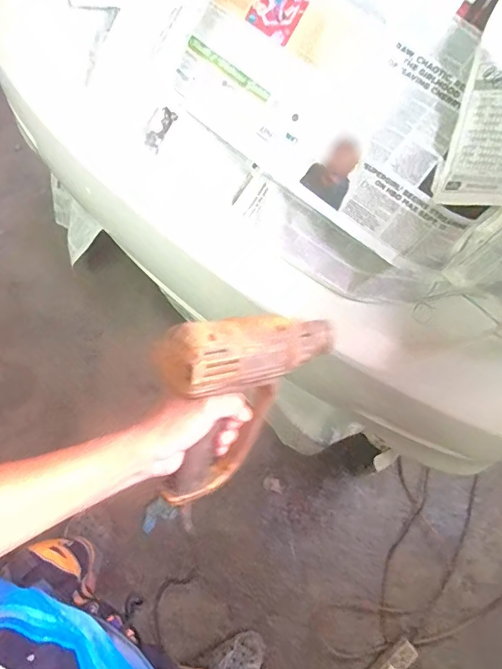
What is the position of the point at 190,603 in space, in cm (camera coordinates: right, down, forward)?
(-15.4, 69.0, 119.8)

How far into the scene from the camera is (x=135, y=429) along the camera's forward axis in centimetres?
44.0

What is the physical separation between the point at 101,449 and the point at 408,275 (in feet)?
1.744

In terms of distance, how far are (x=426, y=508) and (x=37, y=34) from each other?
149.8cm

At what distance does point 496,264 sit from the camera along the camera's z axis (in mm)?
646

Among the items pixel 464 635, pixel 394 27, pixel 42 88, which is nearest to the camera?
pixel 394 27

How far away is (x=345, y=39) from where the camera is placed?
718 mm

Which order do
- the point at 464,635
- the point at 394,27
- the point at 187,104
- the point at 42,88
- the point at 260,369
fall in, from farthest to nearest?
1. the point at 464,635
2. the point at 42,88
3. the point at 187,104
4. the point at 394,27
5. the point at 260,369

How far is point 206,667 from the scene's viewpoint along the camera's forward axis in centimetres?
108.9

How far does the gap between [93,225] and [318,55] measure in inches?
33.96

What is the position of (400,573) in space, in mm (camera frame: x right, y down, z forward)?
(403, 647, 1263)

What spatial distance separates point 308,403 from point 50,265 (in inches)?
39.28

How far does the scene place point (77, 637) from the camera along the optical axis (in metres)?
0.357

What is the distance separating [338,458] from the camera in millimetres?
1370

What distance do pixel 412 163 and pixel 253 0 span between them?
0.367 metres

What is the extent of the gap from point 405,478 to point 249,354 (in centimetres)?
108.0

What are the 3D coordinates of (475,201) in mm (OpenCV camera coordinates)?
(316, -187, 659)

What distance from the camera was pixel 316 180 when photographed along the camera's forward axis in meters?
0.786

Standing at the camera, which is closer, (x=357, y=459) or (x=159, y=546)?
(x=159, y=546)

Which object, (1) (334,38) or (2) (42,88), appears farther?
(2) (42,88)

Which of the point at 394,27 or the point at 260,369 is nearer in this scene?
the point at 260,369

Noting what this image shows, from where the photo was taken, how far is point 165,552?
123.7 centimetres

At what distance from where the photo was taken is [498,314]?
665 mm
